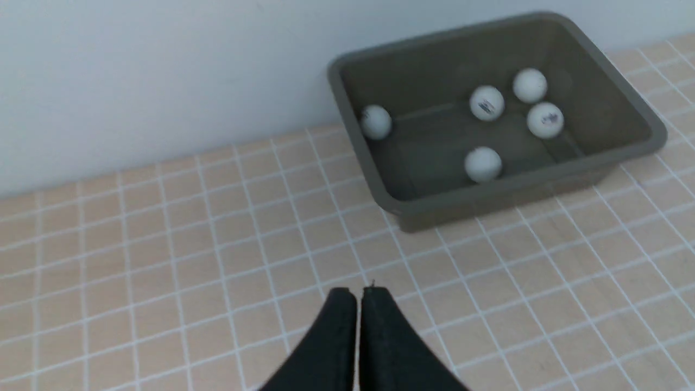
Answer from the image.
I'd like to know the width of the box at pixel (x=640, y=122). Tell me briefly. 30.5 centimetres or so.
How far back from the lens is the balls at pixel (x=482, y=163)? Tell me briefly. Depth: 54.1 centimetres.
